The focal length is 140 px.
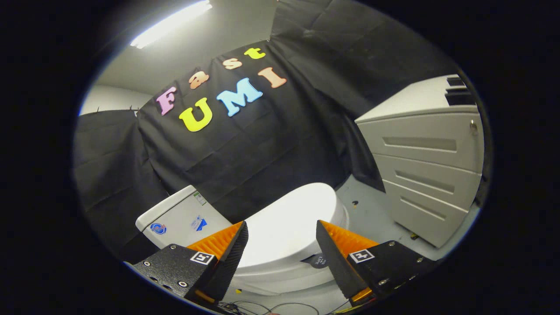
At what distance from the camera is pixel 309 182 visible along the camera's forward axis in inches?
48.20

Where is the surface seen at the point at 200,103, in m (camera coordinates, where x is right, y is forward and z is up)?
(-0.855, 1.172, 0.701)

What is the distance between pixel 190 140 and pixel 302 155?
1.06 meters

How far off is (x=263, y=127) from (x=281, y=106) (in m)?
0.28

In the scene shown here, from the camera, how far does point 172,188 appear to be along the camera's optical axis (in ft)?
3.38

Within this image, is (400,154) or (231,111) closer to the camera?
(400,154)

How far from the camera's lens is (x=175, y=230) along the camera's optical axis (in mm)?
303

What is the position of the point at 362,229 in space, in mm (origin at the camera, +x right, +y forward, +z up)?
(432, 618, -417)

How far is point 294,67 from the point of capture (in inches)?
43.99

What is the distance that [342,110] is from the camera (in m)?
1.03

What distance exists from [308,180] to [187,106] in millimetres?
1525

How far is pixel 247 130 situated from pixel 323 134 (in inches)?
26.95

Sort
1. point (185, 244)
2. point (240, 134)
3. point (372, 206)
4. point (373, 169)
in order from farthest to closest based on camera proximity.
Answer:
point (240, 134) → point (373, 169) → point (372, 206) → point (185, 244)

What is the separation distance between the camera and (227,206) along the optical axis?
1.15 meters

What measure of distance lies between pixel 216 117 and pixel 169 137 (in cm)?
58.6

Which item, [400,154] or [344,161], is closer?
[400,154]

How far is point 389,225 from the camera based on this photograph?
51.2 cm

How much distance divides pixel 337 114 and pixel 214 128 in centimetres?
111.0

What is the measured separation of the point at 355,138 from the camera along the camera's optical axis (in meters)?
1.10

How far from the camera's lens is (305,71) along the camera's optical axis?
1.01m

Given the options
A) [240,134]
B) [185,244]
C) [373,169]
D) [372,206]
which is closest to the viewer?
[185,244]

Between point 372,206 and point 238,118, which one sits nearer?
point 372,206

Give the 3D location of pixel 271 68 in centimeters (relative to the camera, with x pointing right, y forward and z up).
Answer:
(-12.7, 119.6, 115.2)
